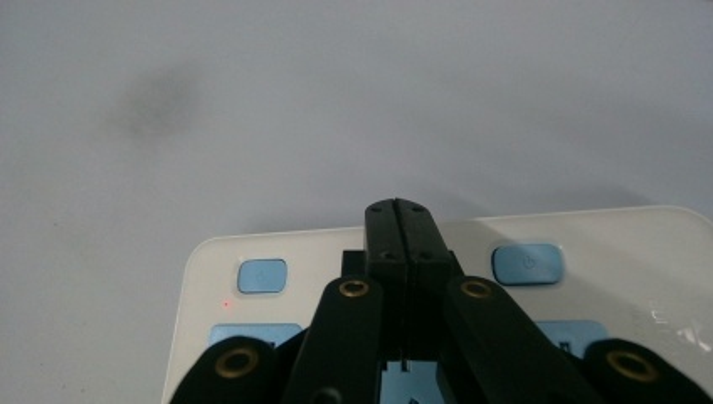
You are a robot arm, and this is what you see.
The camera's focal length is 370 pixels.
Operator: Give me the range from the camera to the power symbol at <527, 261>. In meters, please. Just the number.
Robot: 0.107
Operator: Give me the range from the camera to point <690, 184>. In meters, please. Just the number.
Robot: 0.126
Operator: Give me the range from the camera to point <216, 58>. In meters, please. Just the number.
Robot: 0.211
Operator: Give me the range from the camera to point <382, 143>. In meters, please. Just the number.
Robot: 0.162
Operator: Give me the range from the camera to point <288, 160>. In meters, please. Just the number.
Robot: 0.172
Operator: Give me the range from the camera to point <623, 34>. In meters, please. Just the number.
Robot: 0.152
